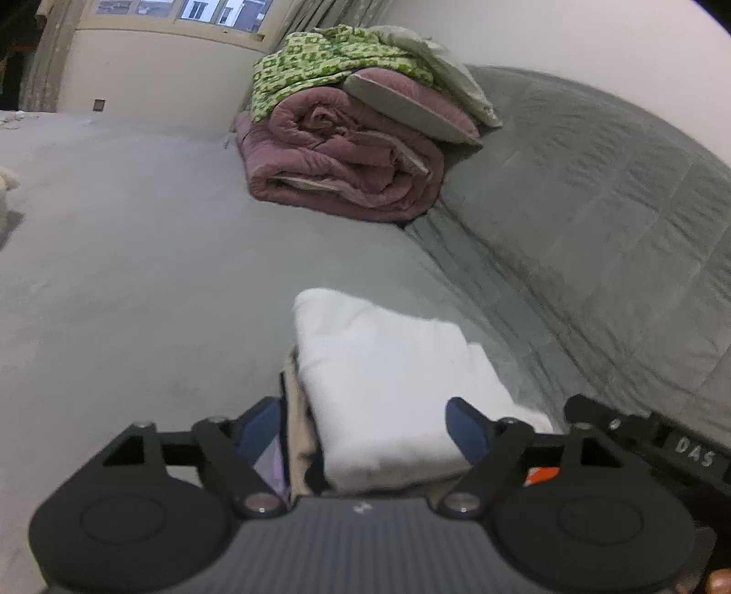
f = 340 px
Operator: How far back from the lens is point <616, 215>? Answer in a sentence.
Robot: Looking through the camera, point <616, 215> is about 47.3cm away.
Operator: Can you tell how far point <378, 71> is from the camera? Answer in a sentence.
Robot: Along the camera's viewing axis, point <378, 71> is 57.4cm out.
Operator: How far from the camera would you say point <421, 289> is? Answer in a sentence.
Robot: The camera sees point <421, 289> at a depth of 61.2cm.
